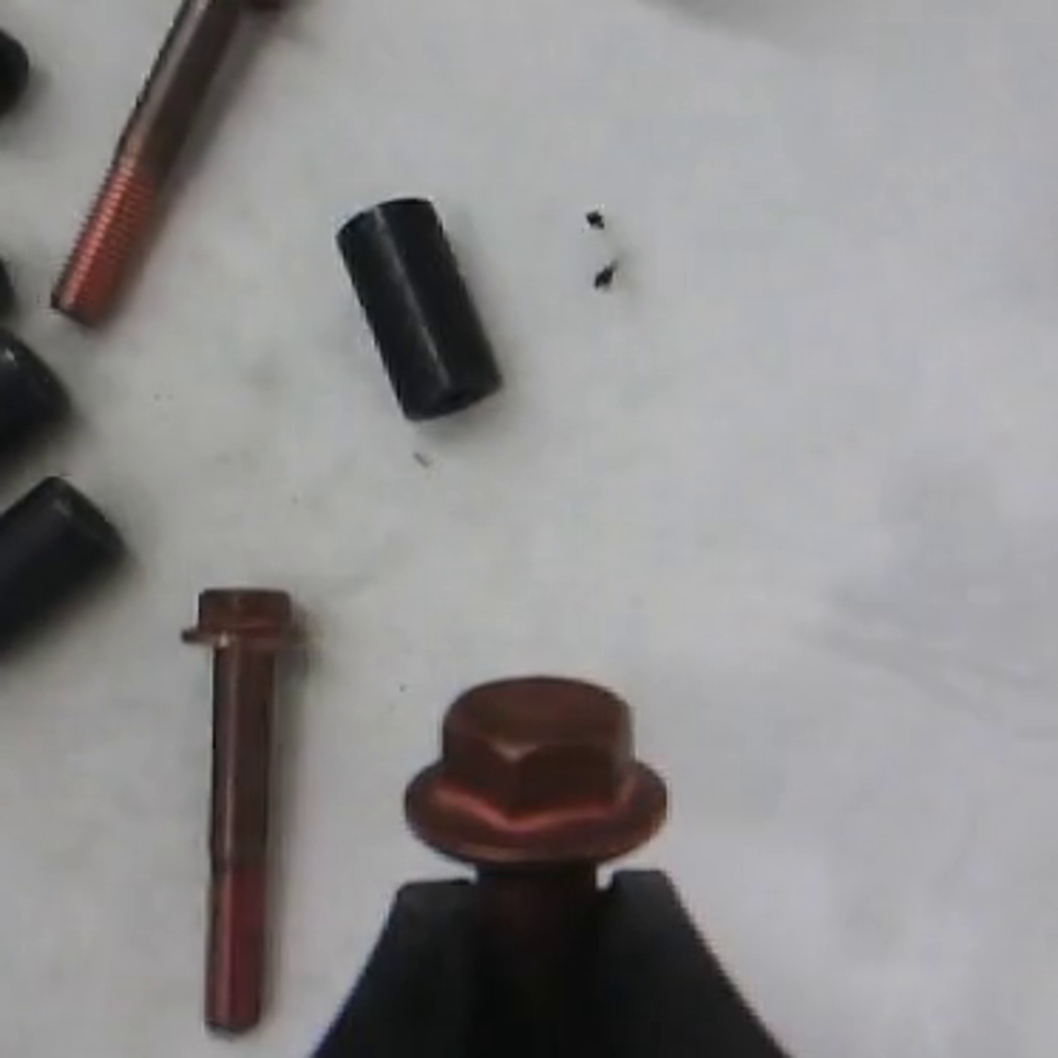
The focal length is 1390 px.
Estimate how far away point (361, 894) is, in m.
0.213
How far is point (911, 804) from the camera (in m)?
0.209
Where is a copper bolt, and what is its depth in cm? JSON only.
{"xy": [534, 795], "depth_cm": 9.3}
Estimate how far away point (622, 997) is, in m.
0.094
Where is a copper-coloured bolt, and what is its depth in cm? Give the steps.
Pixel: (245, 625)
Edge pixels: (208, 1026), (242, 591)
Size in the image = √((242 − 208)² + (1026 − 591)²) = 436 px
Physical size ≈ 6.6 cm
Distance from the camera = focal length × physical size / size in the image = 1390 × 6.6 / 436 = 21.0 cm
